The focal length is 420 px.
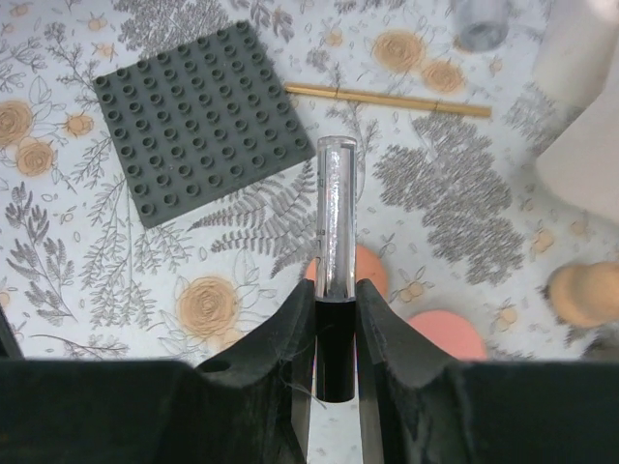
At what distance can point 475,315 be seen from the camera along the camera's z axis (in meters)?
0.26

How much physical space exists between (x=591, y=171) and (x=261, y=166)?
0.644 ft

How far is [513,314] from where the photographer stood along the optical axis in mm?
257

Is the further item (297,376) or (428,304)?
(428,304)

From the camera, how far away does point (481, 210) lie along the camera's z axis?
27.9 centimetres

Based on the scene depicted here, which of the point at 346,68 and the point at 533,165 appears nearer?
the point at 533,165

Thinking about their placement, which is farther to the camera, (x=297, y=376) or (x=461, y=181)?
(x=461, y=181)

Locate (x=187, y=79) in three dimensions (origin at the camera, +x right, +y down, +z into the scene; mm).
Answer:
(-91, -114, 320)

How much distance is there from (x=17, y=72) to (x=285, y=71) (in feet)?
0.69

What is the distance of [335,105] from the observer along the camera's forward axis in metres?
0.31

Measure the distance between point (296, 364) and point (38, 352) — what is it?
265 mm

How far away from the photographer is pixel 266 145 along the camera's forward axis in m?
0.30

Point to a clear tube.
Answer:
[336,212]

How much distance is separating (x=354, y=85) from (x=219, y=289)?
0.18 meters

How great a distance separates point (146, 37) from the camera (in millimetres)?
345

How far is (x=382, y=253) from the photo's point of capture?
27.6 centimetres

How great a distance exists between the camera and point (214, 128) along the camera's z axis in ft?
1.00

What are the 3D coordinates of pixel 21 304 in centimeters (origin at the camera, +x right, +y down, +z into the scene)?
(-18.9, 4.8, 28.6)
